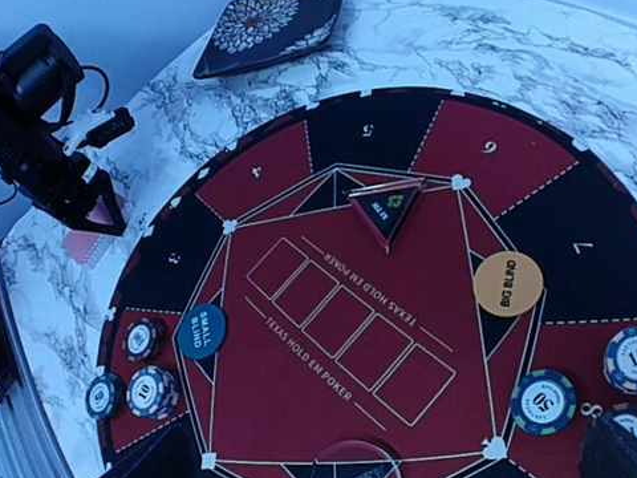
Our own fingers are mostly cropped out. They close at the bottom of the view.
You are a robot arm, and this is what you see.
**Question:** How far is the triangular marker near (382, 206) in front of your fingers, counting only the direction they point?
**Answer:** 0.273 metres.

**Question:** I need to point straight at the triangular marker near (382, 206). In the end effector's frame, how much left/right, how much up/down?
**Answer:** 0.001 metres left, 0.060 metres down.

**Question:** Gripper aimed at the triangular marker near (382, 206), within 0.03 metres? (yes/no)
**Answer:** No.

